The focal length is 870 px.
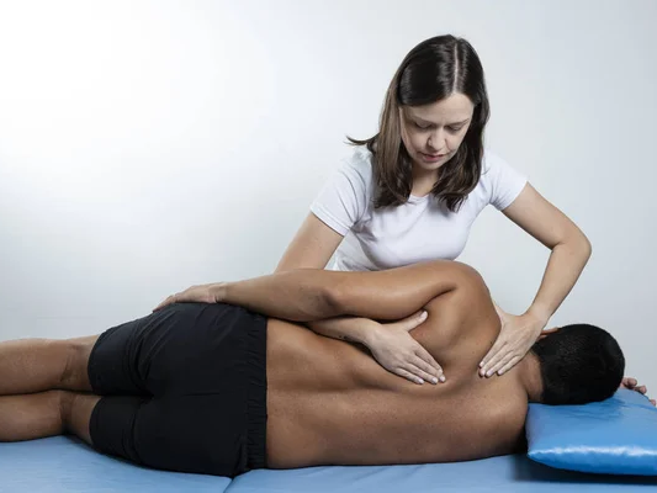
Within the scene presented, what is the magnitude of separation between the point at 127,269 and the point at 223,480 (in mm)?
2016

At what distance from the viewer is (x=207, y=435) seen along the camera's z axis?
6.47ft

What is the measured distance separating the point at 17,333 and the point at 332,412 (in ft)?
7.57

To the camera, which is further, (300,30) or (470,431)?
(300,30)

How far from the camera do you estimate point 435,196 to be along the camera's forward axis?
7.90 ft

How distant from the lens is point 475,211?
8.19 ft

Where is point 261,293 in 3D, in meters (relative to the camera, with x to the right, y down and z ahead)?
(-0.16, 0.11, 2.07)

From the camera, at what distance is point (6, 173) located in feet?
12.8

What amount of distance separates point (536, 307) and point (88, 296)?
88.9 inches

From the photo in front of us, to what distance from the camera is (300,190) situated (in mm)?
3577

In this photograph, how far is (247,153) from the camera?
11.9ft

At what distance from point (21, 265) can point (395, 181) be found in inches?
86.9

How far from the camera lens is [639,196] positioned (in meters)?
3.48

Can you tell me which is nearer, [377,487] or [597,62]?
[377,487]

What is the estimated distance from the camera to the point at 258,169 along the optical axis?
3627mm

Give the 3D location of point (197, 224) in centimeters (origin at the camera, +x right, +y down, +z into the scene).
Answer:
(-56, -9, 371)

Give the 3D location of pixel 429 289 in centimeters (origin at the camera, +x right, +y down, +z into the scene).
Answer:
(23, 10, 199)

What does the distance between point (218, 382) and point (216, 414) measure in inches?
2.9

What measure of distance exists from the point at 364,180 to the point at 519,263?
1.36 metres

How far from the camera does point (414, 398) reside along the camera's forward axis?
1.99 metres

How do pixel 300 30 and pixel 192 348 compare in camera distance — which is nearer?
pixel 192 348
